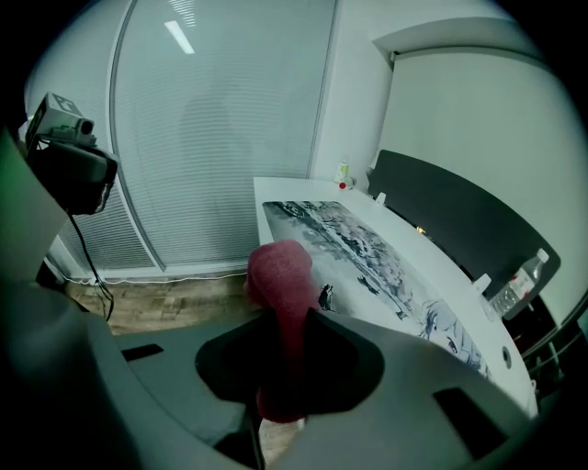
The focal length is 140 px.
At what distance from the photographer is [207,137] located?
56.1 centimetres

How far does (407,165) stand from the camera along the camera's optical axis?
0.442 m

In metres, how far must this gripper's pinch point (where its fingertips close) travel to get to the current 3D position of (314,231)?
0.251

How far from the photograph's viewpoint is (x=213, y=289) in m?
0.966

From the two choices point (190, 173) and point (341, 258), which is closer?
point (341, 258)

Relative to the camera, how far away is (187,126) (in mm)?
491

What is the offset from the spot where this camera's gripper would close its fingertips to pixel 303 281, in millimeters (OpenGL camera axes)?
(16, 17, -4)

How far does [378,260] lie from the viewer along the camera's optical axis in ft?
0.929

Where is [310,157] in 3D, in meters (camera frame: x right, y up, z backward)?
(0.103, 0.488, -0.774)

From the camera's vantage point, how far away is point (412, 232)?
42.7 cm

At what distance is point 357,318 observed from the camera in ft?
0.573

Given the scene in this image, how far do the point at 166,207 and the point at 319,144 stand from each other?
1.019 m

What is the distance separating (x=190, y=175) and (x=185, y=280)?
2.756ft

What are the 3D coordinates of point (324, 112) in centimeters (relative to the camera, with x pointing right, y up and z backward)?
(17.5, 69.2, -60.5)

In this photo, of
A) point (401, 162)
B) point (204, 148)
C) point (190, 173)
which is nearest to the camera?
point (401, 162)

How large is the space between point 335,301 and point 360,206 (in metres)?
0.479

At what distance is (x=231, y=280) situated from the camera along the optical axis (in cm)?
106.4

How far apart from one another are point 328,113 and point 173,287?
1.627 metres

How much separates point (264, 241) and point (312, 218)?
176 mm

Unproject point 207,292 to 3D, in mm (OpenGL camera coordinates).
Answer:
(-665, -426, -936)

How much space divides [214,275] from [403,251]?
1248mm

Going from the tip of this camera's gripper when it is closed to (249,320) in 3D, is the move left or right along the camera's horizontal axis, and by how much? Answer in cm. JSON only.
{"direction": "left", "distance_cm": 2.0}

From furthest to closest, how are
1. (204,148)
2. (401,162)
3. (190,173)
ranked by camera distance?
(190,173)
(204,148)
(401,162)

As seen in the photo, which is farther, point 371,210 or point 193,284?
point 193,284

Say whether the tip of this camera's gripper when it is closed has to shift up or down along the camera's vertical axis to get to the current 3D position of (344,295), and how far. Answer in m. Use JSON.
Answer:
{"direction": "down", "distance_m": 0.039}

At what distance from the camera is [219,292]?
958mm

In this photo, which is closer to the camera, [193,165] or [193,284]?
[193,165]
